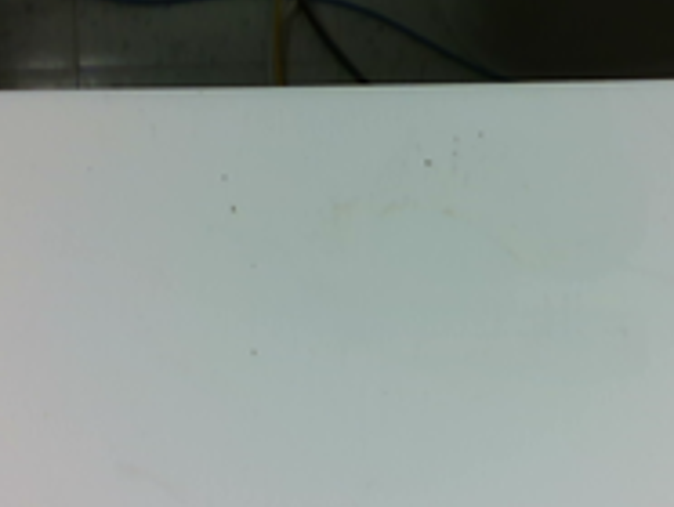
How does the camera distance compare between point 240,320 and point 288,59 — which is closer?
point 240,320

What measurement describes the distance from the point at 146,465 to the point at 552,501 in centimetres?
11.5

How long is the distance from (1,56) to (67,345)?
106.0cm

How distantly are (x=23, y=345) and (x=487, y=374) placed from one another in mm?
131

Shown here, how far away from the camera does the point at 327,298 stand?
315 millimetres

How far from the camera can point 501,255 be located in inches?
12.31

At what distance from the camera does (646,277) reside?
31.1cm

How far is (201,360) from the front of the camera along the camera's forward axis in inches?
12.47

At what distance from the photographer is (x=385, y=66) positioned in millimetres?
1284

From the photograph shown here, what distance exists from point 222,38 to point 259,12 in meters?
0.05

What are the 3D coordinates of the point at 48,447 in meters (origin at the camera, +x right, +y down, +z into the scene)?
(-0.081, 0.055, 0.319)

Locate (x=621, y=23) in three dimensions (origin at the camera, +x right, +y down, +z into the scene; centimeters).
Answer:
(26.4, -21.3, 102.1)

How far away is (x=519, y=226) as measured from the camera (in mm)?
312

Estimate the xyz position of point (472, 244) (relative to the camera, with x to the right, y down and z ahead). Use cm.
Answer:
(3.9, -0.3, 31.3)

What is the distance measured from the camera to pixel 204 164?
0.32m

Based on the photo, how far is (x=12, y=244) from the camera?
0.32m

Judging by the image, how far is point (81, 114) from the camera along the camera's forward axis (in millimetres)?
319

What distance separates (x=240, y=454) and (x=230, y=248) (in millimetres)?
58

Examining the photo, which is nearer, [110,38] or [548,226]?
[548,226]

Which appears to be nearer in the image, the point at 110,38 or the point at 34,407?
the point at 34,407

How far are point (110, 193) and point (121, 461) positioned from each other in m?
0.08
